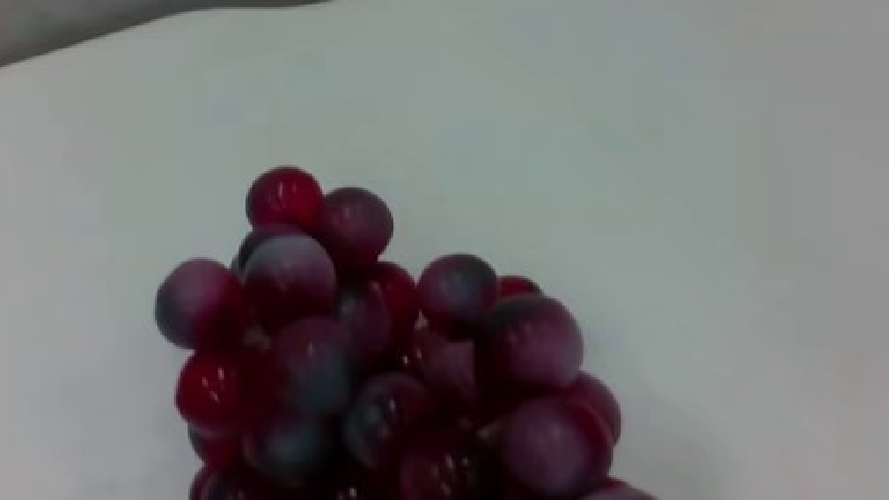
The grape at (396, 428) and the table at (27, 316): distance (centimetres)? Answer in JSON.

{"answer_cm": 13.6}

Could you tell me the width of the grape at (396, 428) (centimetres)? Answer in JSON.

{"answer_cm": 1.2}

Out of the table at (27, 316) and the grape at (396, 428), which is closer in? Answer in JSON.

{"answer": "grape"}

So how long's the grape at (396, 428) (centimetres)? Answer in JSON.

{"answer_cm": 1.8}

